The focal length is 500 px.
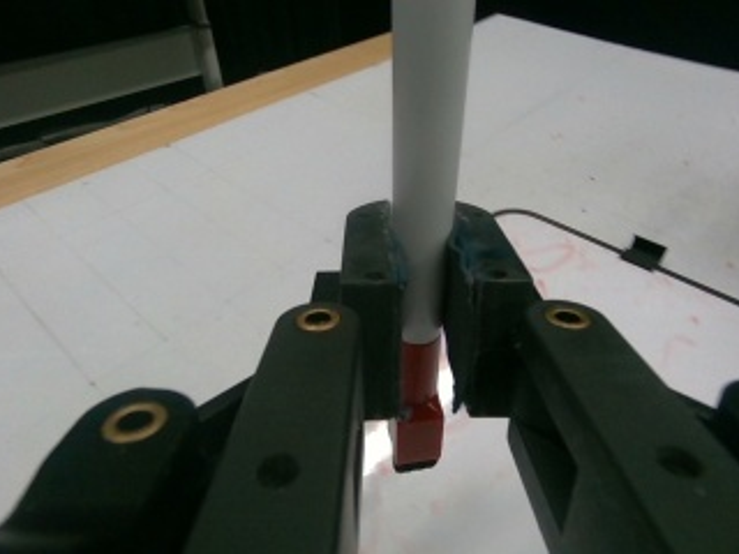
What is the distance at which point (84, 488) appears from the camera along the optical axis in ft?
0.166

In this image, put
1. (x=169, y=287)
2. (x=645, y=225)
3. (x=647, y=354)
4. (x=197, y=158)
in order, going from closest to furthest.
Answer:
1. (x=647, y=354)
2. (x=169, y=287)
3. (x=645, y=225)
4. (x=197, y=158)

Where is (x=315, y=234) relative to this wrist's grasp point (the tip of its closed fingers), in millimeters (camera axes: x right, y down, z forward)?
(-36, -17, 150)

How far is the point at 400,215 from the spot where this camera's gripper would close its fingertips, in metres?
0.014

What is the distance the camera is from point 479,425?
0.169 meters

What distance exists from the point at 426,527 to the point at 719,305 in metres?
0.160

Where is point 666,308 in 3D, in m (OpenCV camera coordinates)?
(0.127, 0.013, 0.208)

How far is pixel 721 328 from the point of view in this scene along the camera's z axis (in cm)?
19.9

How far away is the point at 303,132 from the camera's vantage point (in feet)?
1.127

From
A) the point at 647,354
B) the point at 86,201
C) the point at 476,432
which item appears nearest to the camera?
the point at 476,432

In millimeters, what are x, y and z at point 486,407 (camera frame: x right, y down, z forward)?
(21, 23, 88)

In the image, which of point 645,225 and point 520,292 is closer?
point 520,292

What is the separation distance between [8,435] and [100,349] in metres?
0.041

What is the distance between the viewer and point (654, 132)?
1.112 ft

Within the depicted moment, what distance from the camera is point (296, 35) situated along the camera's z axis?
158.9cm

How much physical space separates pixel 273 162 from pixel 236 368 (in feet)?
0.523

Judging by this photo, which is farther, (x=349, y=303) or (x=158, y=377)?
(x=158, y=377)

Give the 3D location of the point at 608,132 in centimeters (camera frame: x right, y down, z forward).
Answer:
(16.5, -10.0, 33.9)

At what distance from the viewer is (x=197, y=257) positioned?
9.66 inches

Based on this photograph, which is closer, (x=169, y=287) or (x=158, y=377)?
(x=158, y=377)

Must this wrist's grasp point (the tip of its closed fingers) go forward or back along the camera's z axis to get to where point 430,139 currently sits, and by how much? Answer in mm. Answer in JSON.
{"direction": "back", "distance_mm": 19}

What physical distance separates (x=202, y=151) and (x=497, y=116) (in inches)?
8.11

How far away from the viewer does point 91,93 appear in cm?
145.1

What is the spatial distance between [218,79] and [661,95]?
151.8 centimetres

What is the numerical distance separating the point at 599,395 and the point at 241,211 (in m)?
0.240

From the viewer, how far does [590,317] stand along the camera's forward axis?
76 mm

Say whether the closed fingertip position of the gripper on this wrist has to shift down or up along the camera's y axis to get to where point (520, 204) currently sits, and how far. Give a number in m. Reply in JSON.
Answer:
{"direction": "up", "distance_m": 0.036}
